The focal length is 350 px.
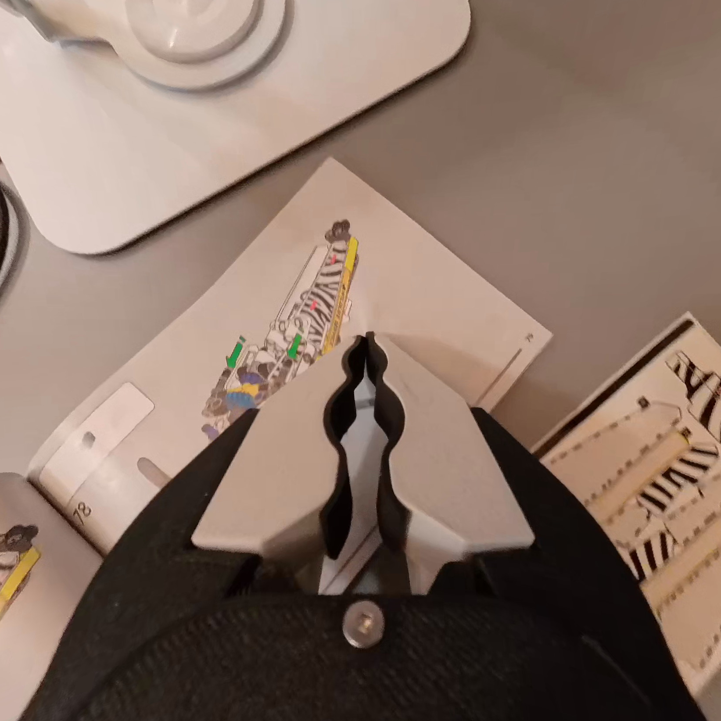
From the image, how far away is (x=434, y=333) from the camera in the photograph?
152 millimetres

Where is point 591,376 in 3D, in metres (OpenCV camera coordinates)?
(0.098, 0.007, 0.146)

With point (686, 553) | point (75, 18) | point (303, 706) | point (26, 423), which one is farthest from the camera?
point (75, 18)

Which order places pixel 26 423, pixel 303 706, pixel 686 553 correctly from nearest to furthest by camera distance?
pixel 303 706, pixel 686 553, pixel 26 423

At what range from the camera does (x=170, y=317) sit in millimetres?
161

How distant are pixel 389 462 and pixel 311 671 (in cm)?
4.2

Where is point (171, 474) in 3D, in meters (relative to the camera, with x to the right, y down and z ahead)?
(-0.076, 0.047, 0.143)

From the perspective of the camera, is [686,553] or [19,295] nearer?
[686,553]

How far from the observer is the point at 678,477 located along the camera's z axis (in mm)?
137

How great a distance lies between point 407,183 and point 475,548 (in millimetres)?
156

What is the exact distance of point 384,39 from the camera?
0.576 ft

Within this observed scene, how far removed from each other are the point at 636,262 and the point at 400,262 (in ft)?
0.336

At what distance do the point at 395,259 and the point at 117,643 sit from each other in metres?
0.148

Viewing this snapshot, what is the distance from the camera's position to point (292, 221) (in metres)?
0.165

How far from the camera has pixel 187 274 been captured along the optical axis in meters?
0.165

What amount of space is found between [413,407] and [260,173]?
0.139 m

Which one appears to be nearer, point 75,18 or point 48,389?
point 48,389

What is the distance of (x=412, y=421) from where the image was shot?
0.092 metres

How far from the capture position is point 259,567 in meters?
0.060

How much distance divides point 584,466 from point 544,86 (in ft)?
0.570

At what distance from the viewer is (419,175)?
167 mm

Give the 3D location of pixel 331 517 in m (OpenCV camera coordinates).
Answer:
(-0.006, 0.031, 0.068)

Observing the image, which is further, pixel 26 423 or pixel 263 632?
pixel 26 423
